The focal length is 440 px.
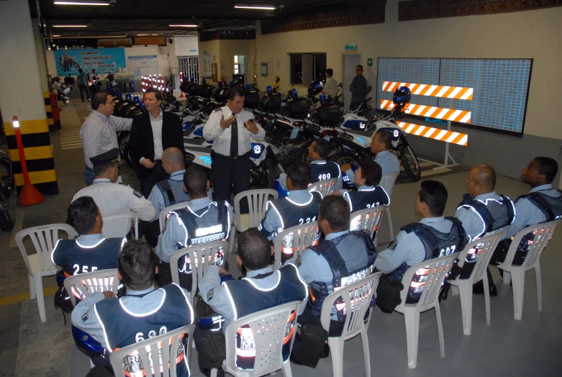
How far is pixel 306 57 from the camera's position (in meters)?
12.6

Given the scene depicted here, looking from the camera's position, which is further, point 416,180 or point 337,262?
point 416,180

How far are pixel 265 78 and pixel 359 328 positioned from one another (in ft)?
43.0

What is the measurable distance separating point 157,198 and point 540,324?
2.93 meters

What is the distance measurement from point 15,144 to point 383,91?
6.71m

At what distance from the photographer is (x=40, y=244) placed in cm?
307

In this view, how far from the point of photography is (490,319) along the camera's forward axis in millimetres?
3152

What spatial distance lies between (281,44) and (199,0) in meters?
5.10

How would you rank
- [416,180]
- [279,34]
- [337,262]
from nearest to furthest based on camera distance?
[337,262] < [416,180] < [279,34]

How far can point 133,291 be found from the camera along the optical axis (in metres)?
1.85

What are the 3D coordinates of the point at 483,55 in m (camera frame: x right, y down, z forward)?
(3.19, -2.10, 6.85)

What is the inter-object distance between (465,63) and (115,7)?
746cm

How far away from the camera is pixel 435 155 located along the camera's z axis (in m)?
8.02

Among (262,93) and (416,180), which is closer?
(416,180)

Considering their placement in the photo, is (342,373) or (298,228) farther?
(298,228)

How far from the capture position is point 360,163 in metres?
3.48

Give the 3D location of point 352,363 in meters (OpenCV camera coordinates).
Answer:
(0.44, 1.09, 2.72)

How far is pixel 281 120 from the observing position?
23.2ft

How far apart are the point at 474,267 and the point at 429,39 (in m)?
6.02

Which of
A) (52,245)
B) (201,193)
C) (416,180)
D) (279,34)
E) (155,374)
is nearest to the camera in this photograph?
(155,374)

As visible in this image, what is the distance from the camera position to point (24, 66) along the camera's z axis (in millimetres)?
5719

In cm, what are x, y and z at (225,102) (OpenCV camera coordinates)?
(-107, -166, 841)

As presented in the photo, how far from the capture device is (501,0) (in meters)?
6.41
